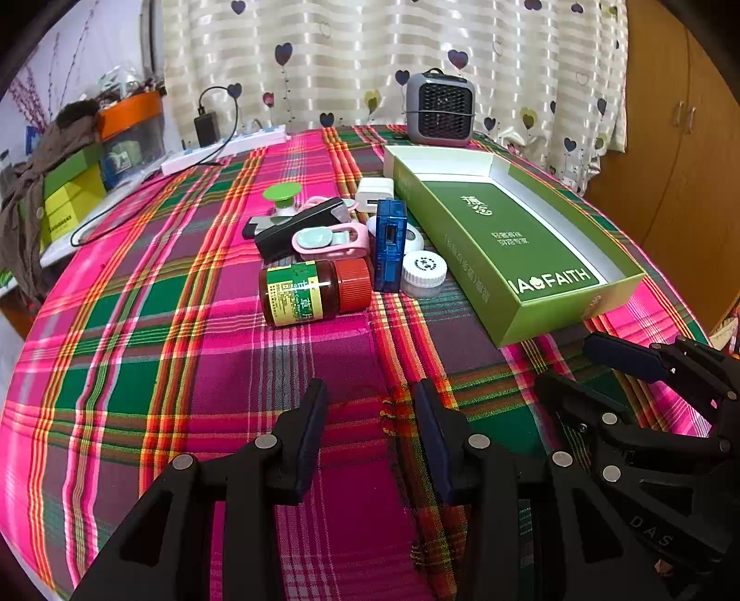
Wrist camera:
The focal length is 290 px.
Question: Ranking the blue plastic case near x=390, y=243 and the green-topped knob near x=282, y=194 by distance from the camera, which comes out farther? Reply in plain English.
Answer: Of the blue plastic case near x=390, y=243 and the green-topped knob near x=282, y=194, the more distant from the viewpoint is the green-topped knob.

Question: the camera and the plaid worktop near x=184, y=370 less than 20 centimetres apart?
Answer: Yes.

Question: Camera distance of the black clip near x=296, y=224 in cm? Roughly is fine. Reply in plain English.
Answer: Relative to the camera, the black clip near x=296, y=224 sits at a depth of 18 centimetres.

Question: From this vantage point, how far off is the pink clip near x=331, y=241 in cm? Roughly is fine. Reply in plain English.
Answer: The pink clip near x=331, y=241 lies at roughly 17 centimetres from the camera.

Question: How much distance lies between the point at x=335, y=201 and the green-topped knob near x=282, y=194, point to point in cm? Roughly is fine. Reply in plain English.
Answer: Measured in 3D, the distance from the point at x=335, y=201 to the green-topped knob near x=282, y=194 is 6 centimetres.

Question: the small white-capped jar near x=423, y=273 further than 28 centimetres from cam
Answer: No.

